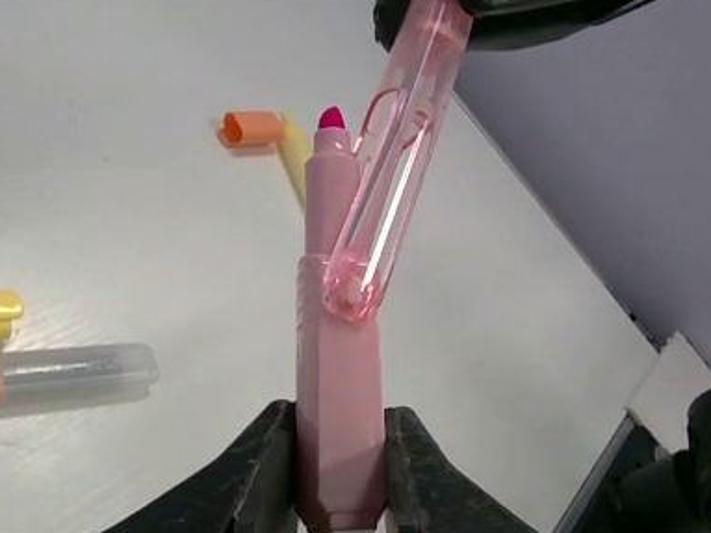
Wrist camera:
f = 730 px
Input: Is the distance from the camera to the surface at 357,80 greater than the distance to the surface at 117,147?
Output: yes
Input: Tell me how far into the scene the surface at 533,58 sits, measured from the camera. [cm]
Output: ~77.1 cm
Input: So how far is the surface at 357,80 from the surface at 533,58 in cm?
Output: ~22.1 cm
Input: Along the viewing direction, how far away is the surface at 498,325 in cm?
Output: ~57.2 cm
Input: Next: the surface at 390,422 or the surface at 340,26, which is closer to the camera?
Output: the surface at 390,422
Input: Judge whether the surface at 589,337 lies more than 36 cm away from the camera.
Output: yes
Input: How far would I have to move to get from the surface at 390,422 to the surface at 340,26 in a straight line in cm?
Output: ~62.1 cm
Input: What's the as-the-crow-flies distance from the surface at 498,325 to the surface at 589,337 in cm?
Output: ~12.9 cm
